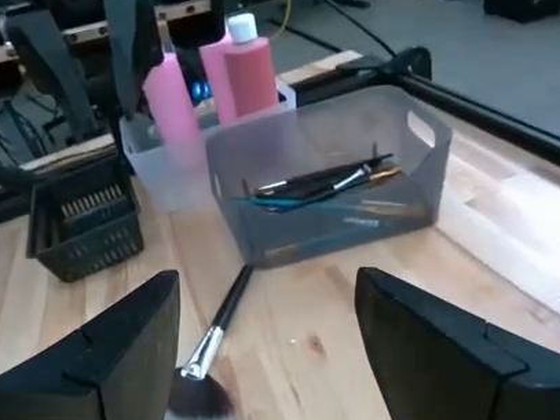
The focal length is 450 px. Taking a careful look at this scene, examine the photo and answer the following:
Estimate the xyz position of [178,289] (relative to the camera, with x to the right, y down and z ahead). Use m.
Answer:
(-0.022, 0.018, 0.096)

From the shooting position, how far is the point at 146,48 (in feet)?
0.925

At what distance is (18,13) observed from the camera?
25.9cm

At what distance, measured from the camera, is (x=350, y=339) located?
323mm

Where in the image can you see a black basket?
[88, 223]

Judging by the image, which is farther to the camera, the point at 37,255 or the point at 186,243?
the point at 186,243

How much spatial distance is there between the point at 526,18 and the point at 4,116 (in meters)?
3.102

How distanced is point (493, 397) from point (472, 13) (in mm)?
3944

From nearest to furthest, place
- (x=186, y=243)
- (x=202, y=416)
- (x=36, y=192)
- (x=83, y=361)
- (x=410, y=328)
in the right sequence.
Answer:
(x=83, y=361) → (x=410, y=328) → (x=202, y=416) → (x=186, y=243) → (x=36, y=192)

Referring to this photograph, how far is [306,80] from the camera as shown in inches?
27.71

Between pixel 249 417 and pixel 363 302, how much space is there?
207 millimetres

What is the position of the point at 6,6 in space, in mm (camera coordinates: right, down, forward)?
(-167, -125, 259)

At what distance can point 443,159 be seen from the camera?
0.376 m

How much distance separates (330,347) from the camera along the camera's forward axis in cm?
31.9

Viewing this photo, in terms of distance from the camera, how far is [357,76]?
66.2 cm

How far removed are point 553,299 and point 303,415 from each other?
0.626 ft

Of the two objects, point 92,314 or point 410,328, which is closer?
point 410,328

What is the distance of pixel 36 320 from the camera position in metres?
0.395
